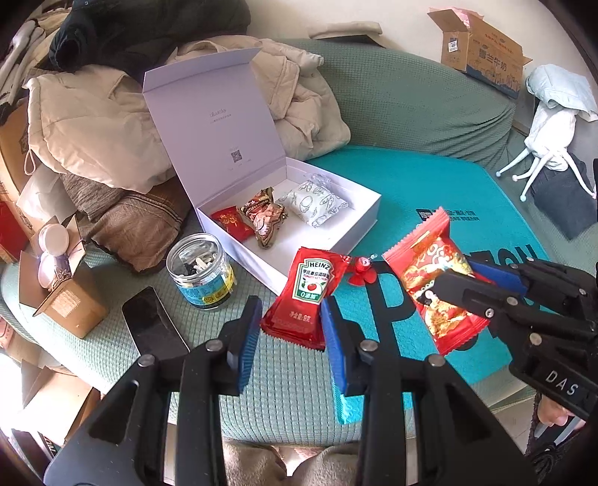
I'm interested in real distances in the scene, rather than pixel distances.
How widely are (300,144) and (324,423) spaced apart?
0.506 m

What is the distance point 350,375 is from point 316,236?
12.51 inches

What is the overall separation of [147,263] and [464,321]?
42.0 cm

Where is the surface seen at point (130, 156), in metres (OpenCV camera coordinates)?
(-0.229, -0.118, 0.252)

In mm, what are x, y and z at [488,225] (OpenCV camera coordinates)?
(469, -35, 399)

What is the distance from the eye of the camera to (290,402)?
0.703 ft

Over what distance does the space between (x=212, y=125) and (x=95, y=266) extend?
1.203ft

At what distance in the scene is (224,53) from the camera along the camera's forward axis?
27.7cm

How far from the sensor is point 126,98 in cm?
27.1

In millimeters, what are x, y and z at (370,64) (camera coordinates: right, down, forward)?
(220, -489, 476)

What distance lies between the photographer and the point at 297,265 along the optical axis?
0.145 meters

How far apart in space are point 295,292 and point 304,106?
498 mm

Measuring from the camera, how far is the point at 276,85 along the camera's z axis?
0.471m

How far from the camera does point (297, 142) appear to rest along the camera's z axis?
1.558ft

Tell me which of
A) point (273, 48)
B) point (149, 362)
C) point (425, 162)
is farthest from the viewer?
point (425, 162)

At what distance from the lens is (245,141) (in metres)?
0.396

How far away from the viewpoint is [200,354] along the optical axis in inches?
2.78

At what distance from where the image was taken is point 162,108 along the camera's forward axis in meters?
0.282

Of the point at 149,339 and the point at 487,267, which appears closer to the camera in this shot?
the point at 487,267

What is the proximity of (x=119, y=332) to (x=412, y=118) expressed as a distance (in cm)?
88.2

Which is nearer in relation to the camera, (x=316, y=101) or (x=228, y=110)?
(x=228, y=110)

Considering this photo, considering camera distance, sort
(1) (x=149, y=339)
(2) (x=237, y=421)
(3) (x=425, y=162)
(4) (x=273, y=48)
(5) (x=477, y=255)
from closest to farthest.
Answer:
(2) (x=237, y=421) → (1) (x=149, y=339) → (5) (x=477, y=255) → (4) (x=273, y=48) → (3) (x=425, y=162)

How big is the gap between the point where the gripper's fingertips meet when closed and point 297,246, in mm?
239

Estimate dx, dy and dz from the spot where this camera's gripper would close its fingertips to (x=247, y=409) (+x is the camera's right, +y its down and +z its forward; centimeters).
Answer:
(-5.1, 16.0, 7.8)

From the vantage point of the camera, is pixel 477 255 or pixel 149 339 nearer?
pixel 149 339

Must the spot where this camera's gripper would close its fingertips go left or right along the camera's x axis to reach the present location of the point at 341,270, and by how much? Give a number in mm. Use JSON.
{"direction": "right", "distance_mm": 32}

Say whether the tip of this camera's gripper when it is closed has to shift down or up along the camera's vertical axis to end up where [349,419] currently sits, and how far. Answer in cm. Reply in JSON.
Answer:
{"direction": "down", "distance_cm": 16.3}
